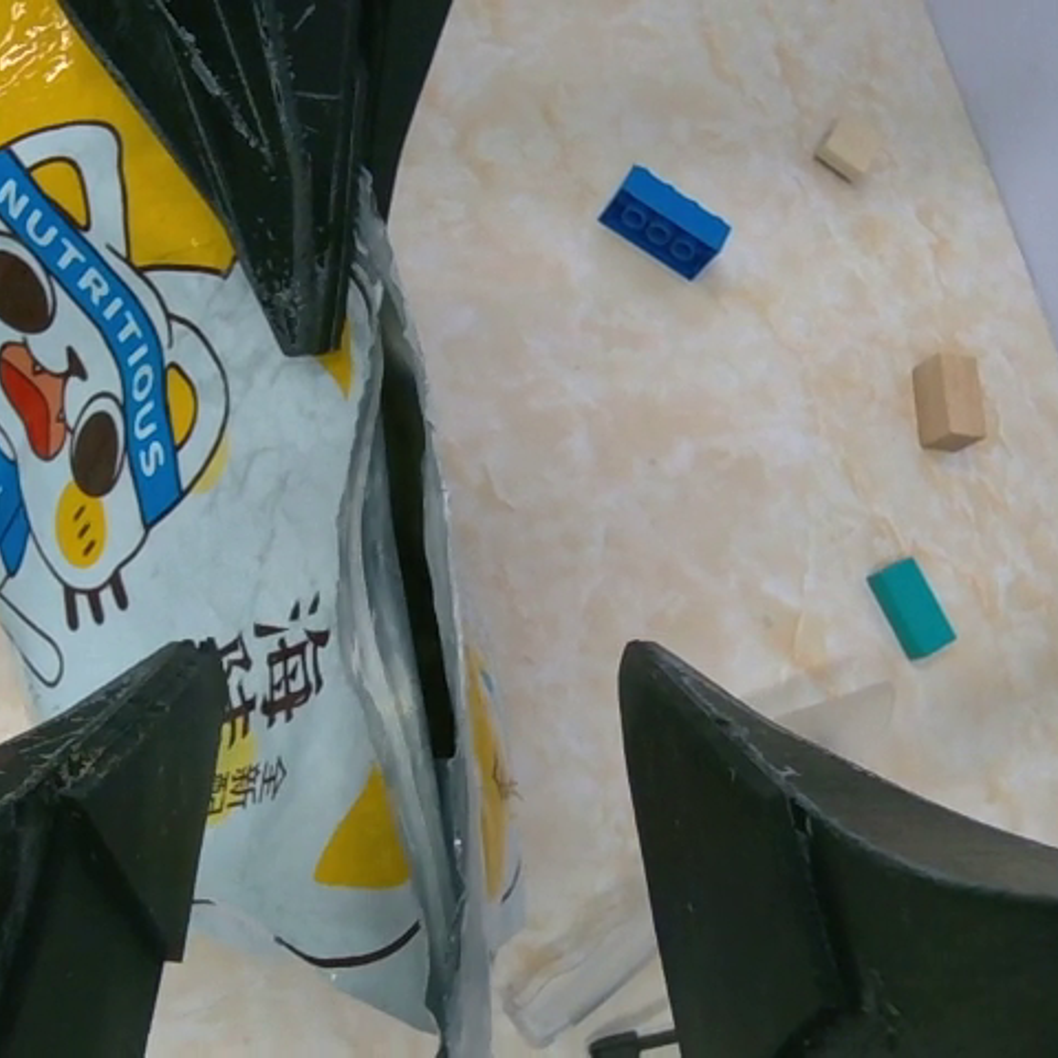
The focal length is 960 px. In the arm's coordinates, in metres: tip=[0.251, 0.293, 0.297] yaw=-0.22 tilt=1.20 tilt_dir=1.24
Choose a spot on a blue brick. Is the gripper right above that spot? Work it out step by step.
Blue brick: pixel (655, 219)
Spot straight below the gripper: (404, 672)
Gap right in the image ≈ 0.200 m
Gap up in the image ≈ 0.294 m
Image right, in the arm's axes = (cos(yaw), sin(yaw)) = (cos(-0.22), sin(-0.22)) = (0.976, -0.218)
Image up, in the arm's axes = (-sin(yaw), cos(yaw)) = (0.218, 0.976)
Move = gap right × image right + gap up × image up = 0.200 × (0.976, -0.218) + 0.294 × (0.218, 0.976) = (0.259, 0.243) m
Goal = tip + move = (0.251, 0.293) + (0.259, 0.243) = (0.510, 0.536) m
Distance to move = √(0.259² + 0.243²) = 0.355 m
Lined up (within 0.02 m)? 0.355 ≥ 0.02, so no
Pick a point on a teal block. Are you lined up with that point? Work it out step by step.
Teal block: pixel (902, 594)
Spot straight below the gripper: (404, 672)
Gap right in the image ≈ 0.338 m
Gap up in the image ≈ 0.098 m
Image right, in the arm's axes = (cos(yaw), sin(yaw)) = (cos(-0.22), sin(-0.22)) = (0.976, -0.218)
Image up, in the arm's axes = (-sin(yaw), cos(yaw)) = (0.218, 0.976)
Move = gap right × image right + gap up × image up = 0.338 × (0.976, -0.218) + 0.098 × (0.218, 0.976) = (0.351, 0.022) m
Goal = tip + move = (0.251, 0.293) + (0.351, 0.022) = (0.602, 0.315) m
Distance to move = √(0.351² + 0.022²) = 0.352 m
Lined up (within 0.02 m)? 0.352 ≥ 0.02, so no
